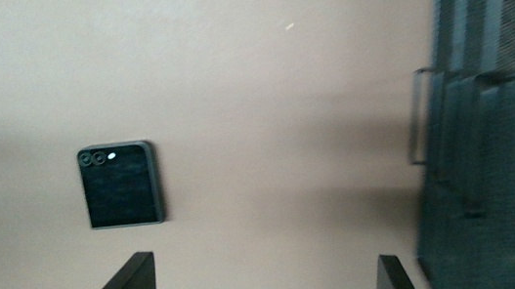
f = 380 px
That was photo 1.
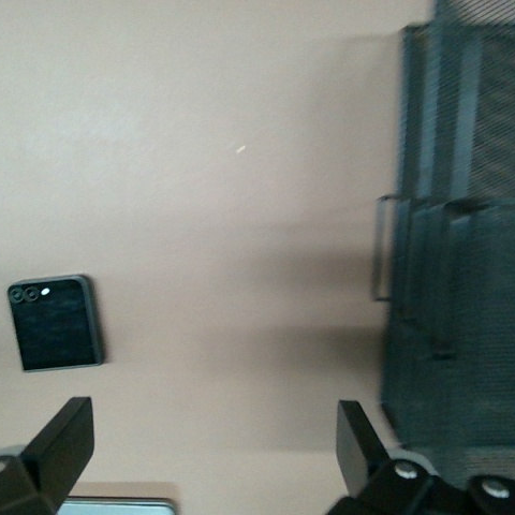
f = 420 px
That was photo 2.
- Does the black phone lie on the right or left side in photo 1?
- left
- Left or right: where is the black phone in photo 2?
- left
